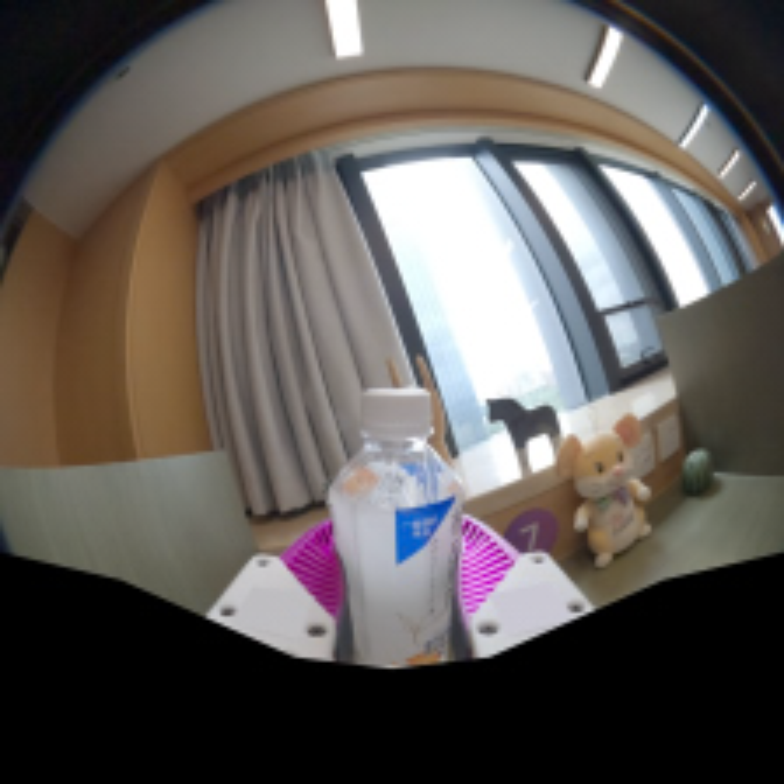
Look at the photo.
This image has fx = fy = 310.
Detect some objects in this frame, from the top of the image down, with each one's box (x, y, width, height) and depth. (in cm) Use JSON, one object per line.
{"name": "gray curtain", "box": [196, 154, 217, 360], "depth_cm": 83.3}
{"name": "black horse figurine", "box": [486, 399, 74, 73], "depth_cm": 56.5}
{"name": "plush mouse toy", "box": [556, 413, 95, 154], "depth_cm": 38.9}

